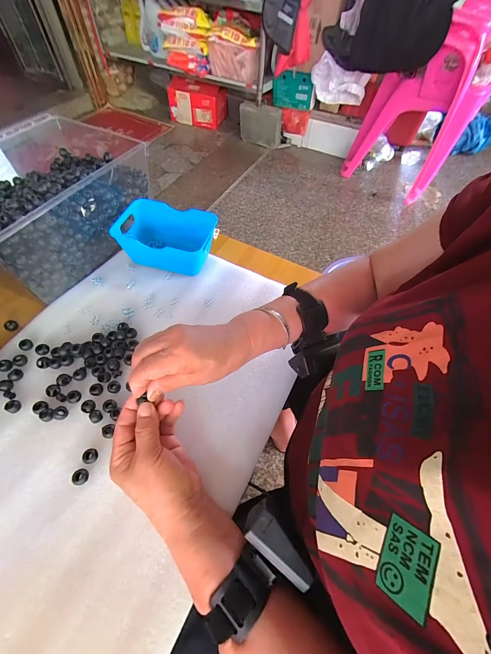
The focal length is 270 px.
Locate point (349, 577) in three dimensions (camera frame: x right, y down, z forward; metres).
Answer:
(0.058, 0.139, 0.150)

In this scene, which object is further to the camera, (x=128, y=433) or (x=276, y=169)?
(x=276, y=169)

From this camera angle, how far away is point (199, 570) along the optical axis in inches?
8.96

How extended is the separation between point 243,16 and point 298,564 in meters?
2.389

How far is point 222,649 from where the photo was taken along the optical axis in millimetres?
211

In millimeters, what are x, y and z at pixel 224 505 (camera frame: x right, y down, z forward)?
(-23, 192, 293)

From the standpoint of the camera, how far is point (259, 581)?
0.762 feet

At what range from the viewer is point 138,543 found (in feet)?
0.880

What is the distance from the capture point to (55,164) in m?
0.505

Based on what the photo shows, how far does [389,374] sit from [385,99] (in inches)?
66.52

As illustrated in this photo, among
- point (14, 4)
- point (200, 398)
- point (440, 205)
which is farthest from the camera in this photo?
point (14, 4)

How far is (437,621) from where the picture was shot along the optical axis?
0.118 m

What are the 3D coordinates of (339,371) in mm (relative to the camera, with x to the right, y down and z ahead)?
(80, 38, 232)

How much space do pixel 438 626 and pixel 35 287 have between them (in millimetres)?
498

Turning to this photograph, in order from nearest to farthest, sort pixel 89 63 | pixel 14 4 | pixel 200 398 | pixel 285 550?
pixel 285 550 → pixel 200 398 → pixel 14 4 → pixel 89 63

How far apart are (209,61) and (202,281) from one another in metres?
1.963

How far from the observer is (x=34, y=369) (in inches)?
13.93

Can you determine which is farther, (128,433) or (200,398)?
(200,398)

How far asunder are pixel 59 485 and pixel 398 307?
37.7cm

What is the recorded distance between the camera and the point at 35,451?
0.309 meters

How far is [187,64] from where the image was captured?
5.906 feet

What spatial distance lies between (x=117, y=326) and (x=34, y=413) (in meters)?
0.145
